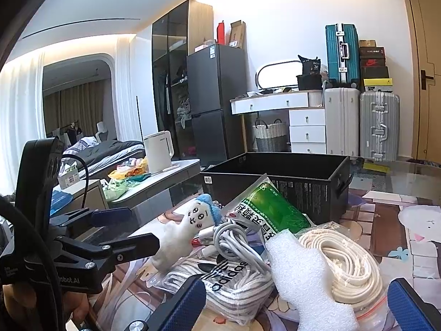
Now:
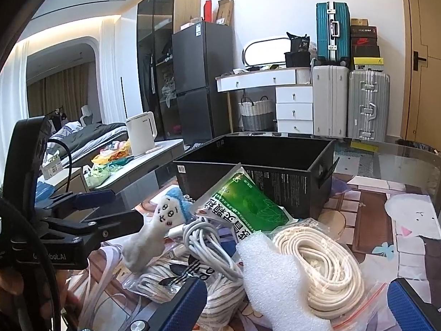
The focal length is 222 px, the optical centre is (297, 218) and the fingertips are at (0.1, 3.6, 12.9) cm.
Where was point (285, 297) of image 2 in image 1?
[311, 286]
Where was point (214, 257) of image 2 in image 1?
[247, 250]
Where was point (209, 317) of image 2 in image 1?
[238, 308]
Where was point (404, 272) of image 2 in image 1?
[418, 272]
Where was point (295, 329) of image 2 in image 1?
[321, 314]
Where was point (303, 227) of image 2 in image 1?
[325, 229]
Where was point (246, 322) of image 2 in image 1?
[272, 316]
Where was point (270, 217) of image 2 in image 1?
[294, 222]
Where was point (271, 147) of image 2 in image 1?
[291, 162]
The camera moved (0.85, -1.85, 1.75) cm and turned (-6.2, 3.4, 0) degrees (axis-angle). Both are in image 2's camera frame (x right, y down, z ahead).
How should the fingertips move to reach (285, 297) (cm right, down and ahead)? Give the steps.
In image 1: (311, 286)
Lens distortion: small
Corrected for the turn = (311, 286) rotated by (6.2, -3.4, 0) degrees = (298, 260)
Parallax in y = 260 - 297 = -37 px
Pixels from centre = 260 - 218 = 42 px
Depth = (focal length * move down - pixels from centre * move ahead) / parallax = (222 * (-1.85) - 42 * 1.75) / (-37) = (-410.7 - 73.5) / (-37) = -484.2 / (-37) = 13.1 cm
Right of the camera: about -0.8 cm
Down from the camera: about 4.9 cm
From the fingertips = (right, down, depth) - fingertips = (-0.8, 4.9, 13.1) - (0.1, 3.6, 12.9) = (-0.9, 1.3, 0.2) cm
Would closing now pinch that exact spot? maybe
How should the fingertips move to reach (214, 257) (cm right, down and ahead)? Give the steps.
In image 1: (247, 250)
Lens distortion: small
Corrected for the turn = (247, 250) rotated by (6.2, -3.4, 0) degrees = (234, 226)
Parallax in y = 226 - 257 = -31 px
Pixels from centre = 226 - 218 = 8 px
Depth = (focal length * move down - pixels from centre * move ahead) / parallax = (222 * (-1.85) - 8 * 1.75) / (-31) = (-410.7 - 14) / (-31) = -424.7 / (-31) = 13.7 cm
Right of the camera: about -5.4 cm
Down from the camera: about 2.6 cm
From the fingertips = (right, down, depth) - fingertips = (-5.4, 2.6, 13.7) - (0.1, 3.6, 12.9) = (-5.5, -1.0, 0.8) cm
Would closing now pinch that exact spot? no
